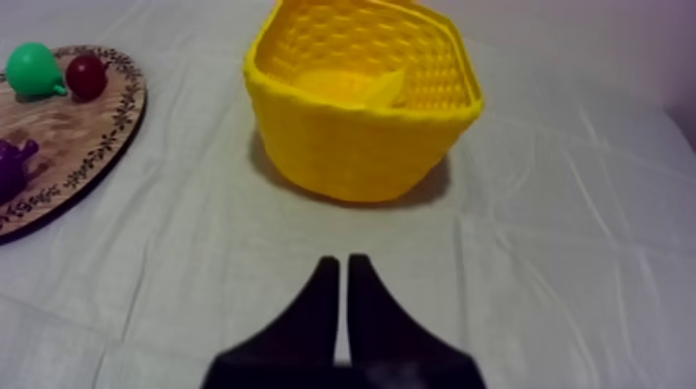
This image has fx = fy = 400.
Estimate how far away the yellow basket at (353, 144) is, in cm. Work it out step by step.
Real size: about 16.6 cm
Edge pixels: (252, 100), (482, 100)
Size in the image = 482 - 252 = 230 px
Distance = focal length * real size / size in the image = 400 * 16.6 / 230 = 28.9 cm
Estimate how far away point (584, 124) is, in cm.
50.7
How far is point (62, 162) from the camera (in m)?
0.298
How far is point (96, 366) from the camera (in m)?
0.204
